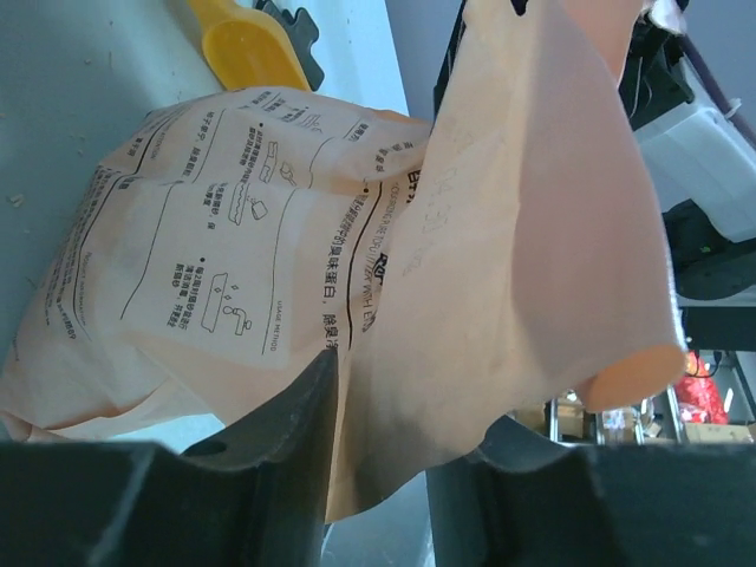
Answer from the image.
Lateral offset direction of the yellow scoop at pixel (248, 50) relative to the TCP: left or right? left
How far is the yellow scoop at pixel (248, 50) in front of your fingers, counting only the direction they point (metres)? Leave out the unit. 0.267
